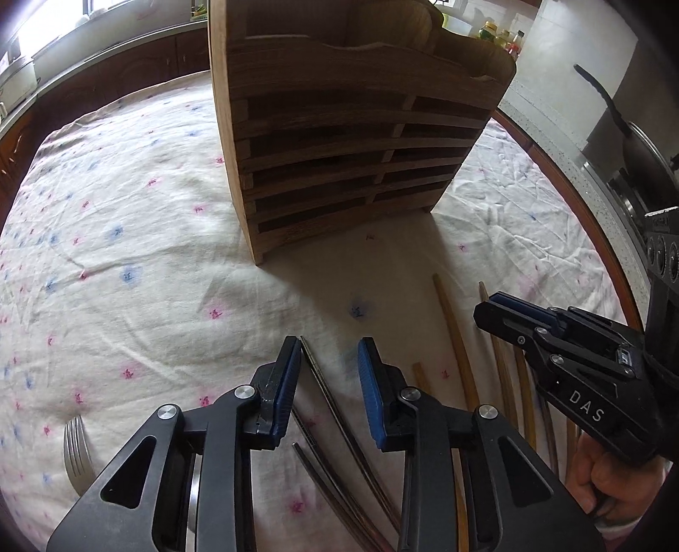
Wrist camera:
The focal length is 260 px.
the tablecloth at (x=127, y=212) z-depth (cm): 15
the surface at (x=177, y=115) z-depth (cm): 21
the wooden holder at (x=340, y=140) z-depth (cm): 9
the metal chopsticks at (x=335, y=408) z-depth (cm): 11
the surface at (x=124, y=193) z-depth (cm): 15
